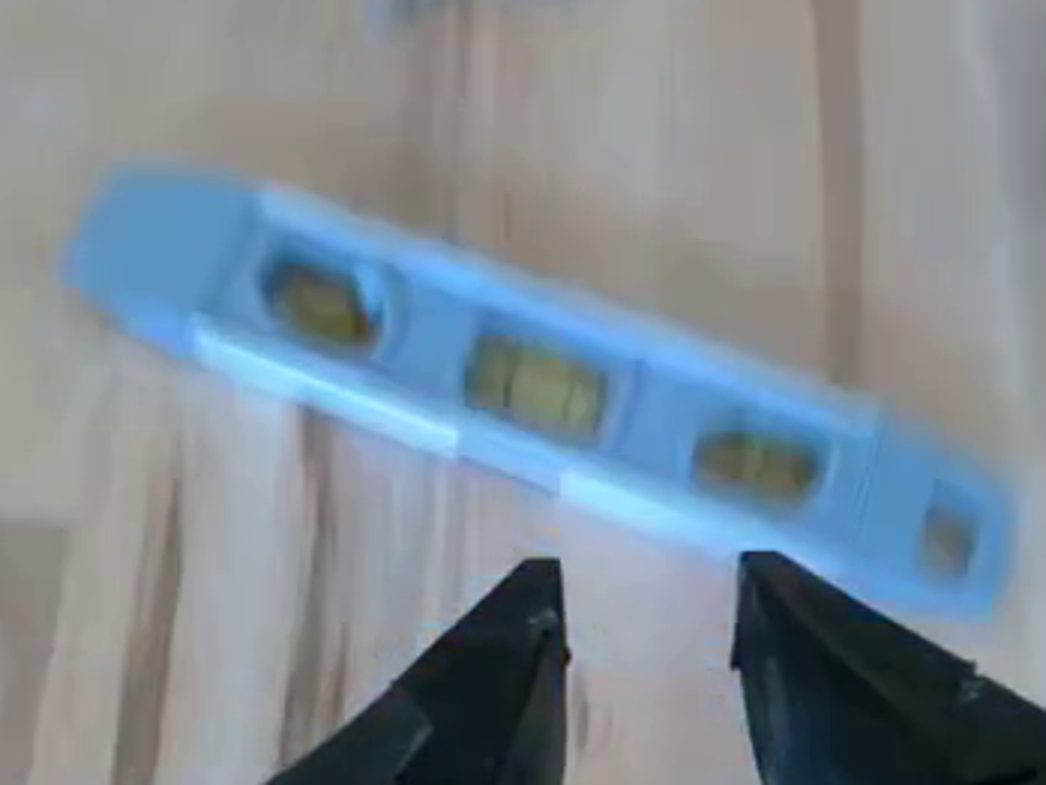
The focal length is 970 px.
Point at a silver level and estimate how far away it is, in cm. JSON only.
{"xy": [376, 325], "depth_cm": 22.3}
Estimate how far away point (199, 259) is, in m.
0.222
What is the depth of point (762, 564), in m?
0.101
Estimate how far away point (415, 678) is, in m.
0.073
